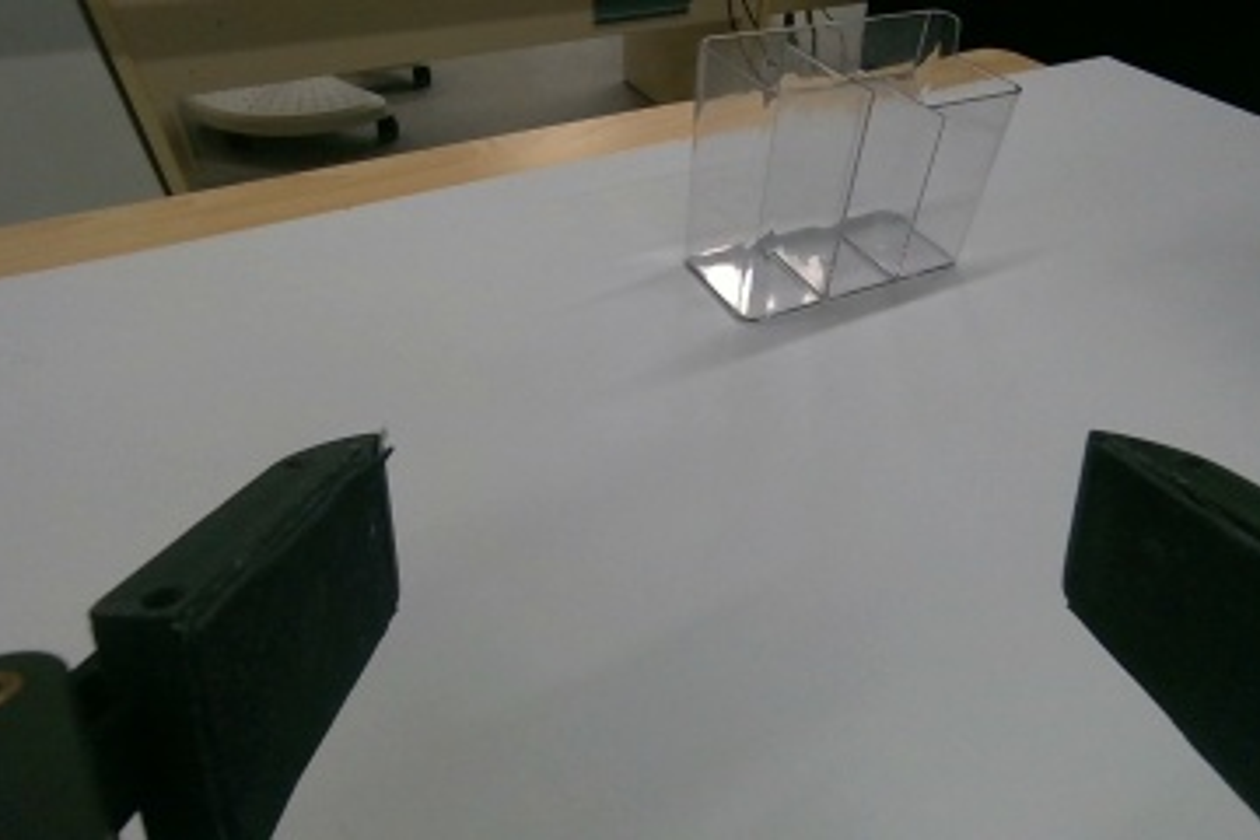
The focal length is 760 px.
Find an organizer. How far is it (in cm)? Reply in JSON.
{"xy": [848, 127], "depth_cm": 28.3}
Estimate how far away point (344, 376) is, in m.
0.295
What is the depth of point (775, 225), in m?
0.300
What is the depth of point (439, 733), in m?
0.195
